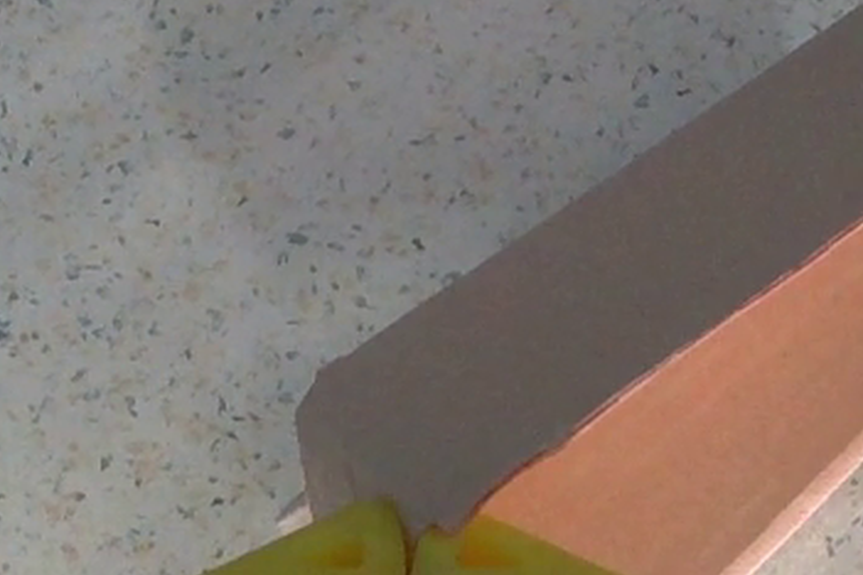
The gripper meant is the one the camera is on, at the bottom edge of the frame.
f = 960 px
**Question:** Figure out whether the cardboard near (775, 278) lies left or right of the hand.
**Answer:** Right.

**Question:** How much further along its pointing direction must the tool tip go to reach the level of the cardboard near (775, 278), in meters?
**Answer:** About 0.022 m.

